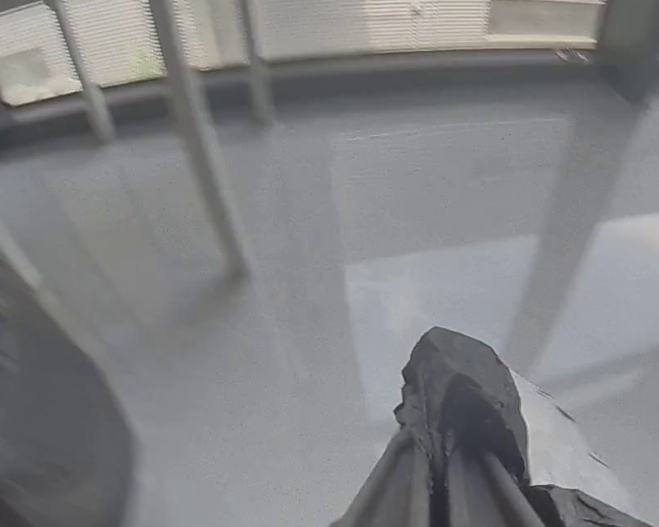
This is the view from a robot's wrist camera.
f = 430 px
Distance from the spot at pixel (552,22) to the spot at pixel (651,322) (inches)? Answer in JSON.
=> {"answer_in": 29.5}
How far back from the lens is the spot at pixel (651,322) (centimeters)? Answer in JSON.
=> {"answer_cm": 40.8}
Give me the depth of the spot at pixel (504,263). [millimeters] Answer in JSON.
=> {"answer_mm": 506}
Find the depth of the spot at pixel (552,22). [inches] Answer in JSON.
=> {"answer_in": 31.1}
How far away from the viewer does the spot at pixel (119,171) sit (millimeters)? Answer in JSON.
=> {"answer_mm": 739}
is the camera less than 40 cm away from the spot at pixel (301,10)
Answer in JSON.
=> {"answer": false}
